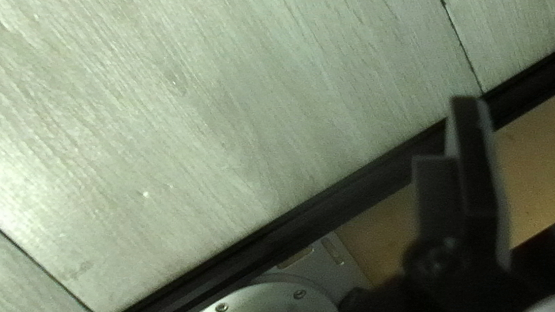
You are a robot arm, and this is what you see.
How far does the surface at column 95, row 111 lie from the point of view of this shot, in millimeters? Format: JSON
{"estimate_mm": 443}
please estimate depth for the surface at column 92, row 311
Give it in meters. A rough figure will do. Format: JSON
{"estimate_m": 0.52}
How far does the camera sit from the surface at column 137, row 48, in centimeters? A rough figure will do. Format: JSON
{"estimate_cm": 43}
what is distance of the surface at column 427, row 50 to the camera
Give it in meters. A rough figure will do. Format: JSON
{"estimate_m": 0.46}
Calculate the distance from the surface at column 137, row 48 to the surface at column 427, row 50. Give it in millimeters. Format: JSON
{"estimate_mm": 181}
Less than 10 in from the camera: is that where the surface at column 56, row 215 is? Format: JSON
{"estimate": false}
